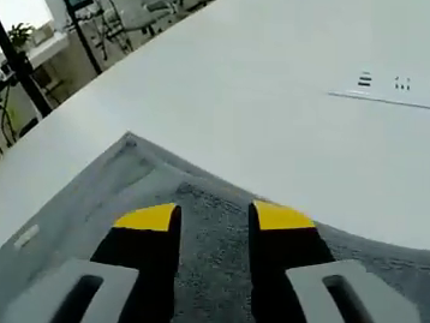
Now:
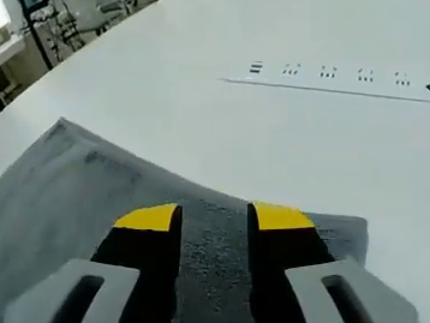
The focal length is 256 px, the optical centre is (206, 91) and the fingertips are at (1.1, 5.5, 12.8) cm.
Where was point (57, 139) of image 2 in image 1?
[128, 160]
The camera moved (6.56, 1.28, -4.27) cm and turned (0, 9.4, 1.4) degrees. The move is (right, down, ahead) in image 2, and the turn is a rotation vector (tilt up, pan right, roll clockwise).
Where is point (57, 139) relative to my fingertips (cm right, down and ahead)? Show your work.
Same point in image 1: (128, 160)
Lens distortion: too large to triangulate
Estimated depth ≈ 27.8 cm
Right of the camera ≈ -19.0 cm
Down from the camera ≈ 6.2 cm
Offset = (right, down, depth) - fingertips = (-19.0, 6.2, 27.8) - (1.1, 5.5, 12.8) = (-20.1, 0.7, 15.0) cm
If I closed now, would that point be between the fingertips? no
